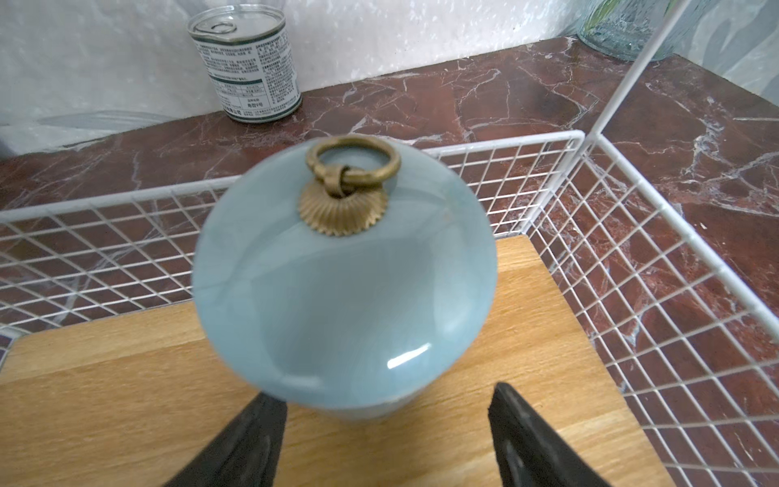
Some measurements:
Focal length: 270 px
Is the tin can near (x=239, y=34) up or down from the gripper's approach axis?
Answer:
Up.
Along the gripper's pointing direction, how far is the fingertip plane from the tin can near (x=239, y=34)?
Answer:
7.4 in.
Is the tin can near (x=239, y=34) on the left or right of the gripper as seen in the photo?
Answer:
Left.
